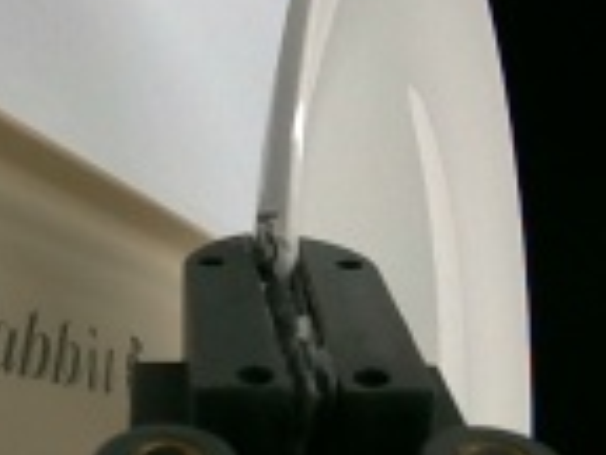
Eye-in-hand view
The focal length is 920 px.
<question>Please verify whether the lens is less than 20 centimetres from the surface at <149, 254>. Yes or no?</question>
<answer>no</answer>
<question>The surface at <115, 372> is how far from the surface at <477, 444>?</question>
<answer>18.6 centimetres</answer>
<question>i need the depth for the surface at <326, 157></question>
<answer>20.2 centimetres</answer>
